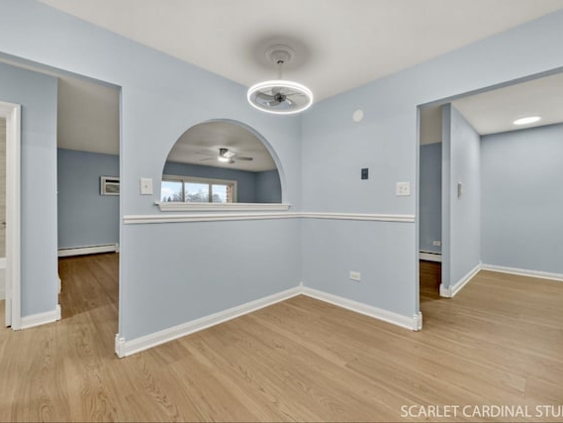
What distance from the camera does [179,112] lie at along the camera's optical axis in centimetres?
229

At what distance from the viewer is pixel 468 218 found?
3925 mm

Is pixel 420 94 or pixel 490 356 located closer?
pixel 490 356

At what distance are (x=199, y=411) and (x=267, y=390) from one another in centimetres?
40

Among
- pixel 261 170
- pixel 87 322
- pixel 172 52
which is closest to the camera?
pixel 172 52

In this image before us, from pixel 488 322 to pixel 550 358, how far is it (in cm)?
61

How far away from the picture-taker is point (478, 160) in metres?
4.44

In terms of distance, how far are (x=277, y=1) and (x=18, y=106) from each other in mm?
2509

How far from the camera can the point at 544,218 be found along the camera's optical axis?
4019mm

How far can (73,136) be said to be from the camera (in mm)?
4960

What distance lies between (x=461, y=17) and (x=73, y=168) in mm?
7283

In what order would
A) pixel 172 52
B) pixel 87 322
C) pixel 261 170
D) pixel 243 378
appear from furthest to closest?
1. pixel 261 170
2. pixel 87 322
3. pixel 172 52
4. pixel 243 378

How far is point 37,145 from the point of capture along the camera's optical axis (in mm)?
2561

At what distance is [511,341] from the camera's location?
215 centimetres

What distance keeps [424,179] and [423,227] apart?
3.27ft

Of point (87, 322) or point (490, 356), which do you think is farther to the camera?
point (87, 322)

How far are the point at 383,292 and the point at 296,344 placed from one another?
105cm

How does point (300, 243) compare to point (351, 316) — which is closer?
point (351, 316)

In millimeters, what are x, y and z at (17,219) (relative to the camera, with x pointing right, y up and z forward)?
(-2387, -70, 2442)

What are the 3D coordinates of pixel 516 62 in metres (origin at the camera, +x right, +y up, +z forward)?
(1.69, 1.07, 1.84)

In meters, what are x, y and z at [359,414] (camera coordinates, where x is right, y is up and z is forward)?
(0.43, -1.10, 1.42)

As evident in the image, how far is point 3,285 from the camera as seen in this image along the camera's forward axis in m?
3.22

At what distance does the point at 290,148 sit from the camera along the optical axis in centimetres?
323
